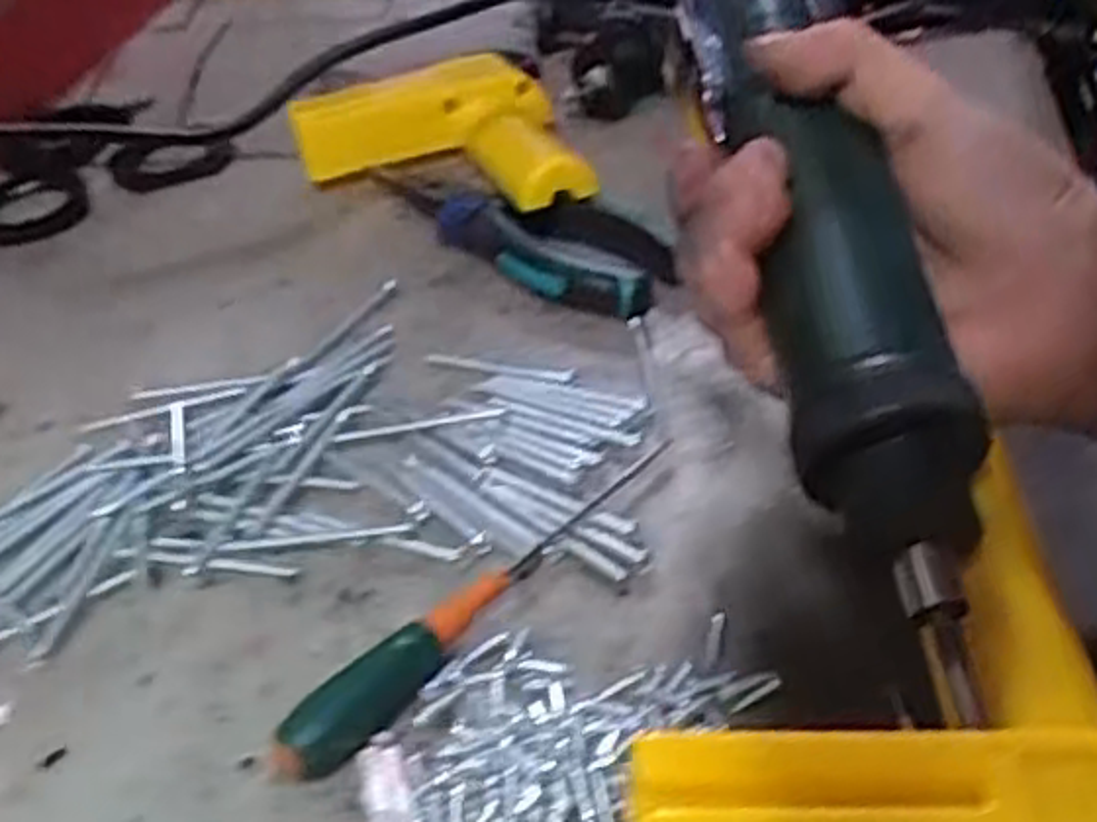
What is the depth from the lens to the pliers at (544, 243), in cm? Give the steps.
Opposite edges: (375, 182), (671, 256)
Actual size parallel to the image plane ≈ 12.5 cm
Size in the image = √((671 − 375)² + (256 − 182)²) = 305 px
Focal length ≈ 1150 px
Depth = focal length × actual size / size in the image = 1150 × 12.5 / 305 = 47.1 cm
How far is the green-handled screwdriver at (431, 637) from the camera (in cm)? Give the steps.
Opposite edges: (277, 778), (666, 440)
Actual size parallel to the image plane ≈ 14.2 cm
Size in the image = √((666 − 277)² + (778 − 440)²) = 515 px
Depth = focal length × actual size / size in the image = 1150 × 14.2 / 515 = 31.7 cm
